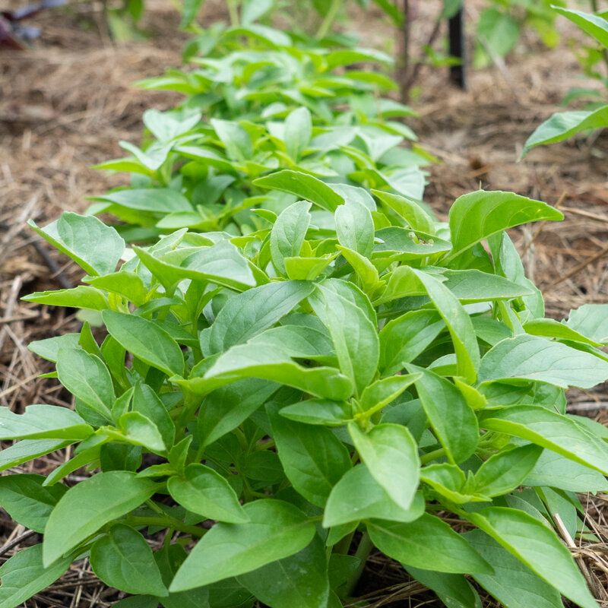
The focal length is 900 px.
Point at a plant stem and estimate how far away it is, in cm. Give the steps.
Pixel: (167, 524)
Opposite edges: (127, 517), (206, 531)
Apparent size = √((206 - 127)² + (531 - 517)²) = 80 px
Physical size ≈ 4.7 cm
Depth = focal length · physical size / apparent size = 900 · 4.7 / 80 = 52.9 cm
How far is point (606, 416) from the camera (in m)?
0.690
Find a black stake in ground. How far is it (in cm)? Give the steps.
Pixel: (457, 48)
Opposite edges: (463, 1), (463, 90)
Apparent size = 90 - 1 = 89 px
Physical size ≈ 12.9 cm
Depth = focal length · physical size / apparent size = 900 · 12.9 / 89 = 130.4 cm
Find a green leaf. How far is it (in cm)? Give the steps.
Pixel: (277, 372)
Opposite edges: (216, 361), (351, 385)
Apparent size = √((351 - 216)² + (385 - 361)²) = 137 px
Physical size ≈ 7.0 cm
Depth = focal length · physical size / apparent size = 900 · 7.0 / 137 = 46.0 cm
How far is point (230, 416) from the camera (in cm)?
49.6
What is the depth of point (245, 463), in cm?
53.7
